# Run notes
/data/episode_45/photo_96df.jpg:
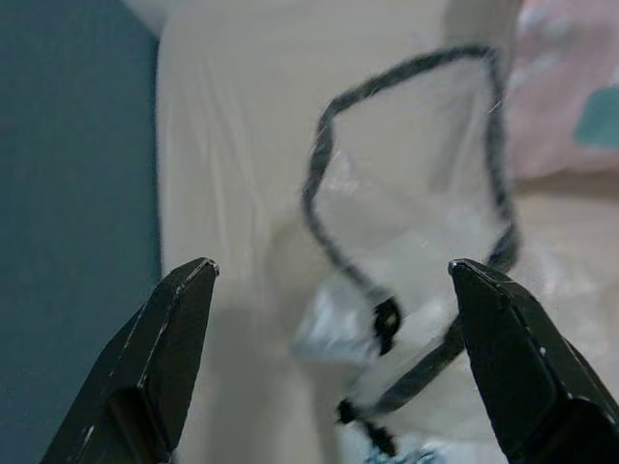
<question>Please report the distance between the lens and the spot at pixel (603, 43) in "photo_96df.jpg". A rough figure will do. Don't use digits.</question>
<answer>Twenty-five centimetres.</answer>
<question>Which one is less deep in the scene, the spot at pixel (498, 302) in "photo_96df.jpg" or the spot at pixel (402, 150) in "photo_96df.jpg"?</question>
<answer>The spot at pixel (498, 302) in "photo_96df.jpg".</answer>
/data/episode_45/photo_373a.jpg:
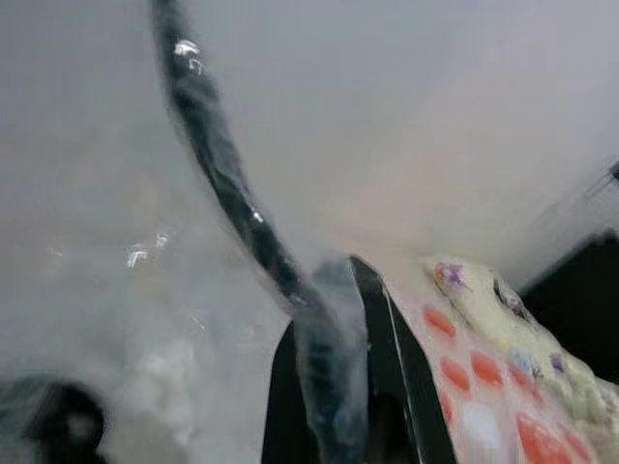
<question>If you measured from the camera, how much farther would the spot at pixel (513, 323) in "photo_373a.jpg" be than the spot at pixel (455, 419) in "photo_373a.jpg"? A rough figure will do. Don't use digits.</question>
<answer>Forty-four centimetres.</answer>
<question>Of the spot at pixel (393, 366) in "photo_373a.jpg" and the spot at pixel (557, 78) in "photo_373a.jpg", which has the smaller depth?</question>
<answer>The spot at pixel (393, 366) in "photo_373a.jpg".</answer>
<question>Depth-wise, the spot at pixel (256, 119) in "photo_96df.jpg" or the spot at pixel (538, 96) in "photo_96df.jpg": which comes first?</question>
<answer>The spot at pixel (538, 96) in "photo_96df.jpg".</answer>
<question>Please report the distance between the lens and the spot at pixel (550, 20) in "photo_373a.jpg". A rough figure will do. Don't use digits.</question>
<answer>Eighty-two centimetres.</answer>
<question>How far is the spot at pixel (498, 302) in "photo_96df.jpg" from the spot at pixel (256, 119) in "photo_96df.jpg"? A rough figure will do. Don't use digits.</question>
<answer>Forty-three centimetres.</answer>
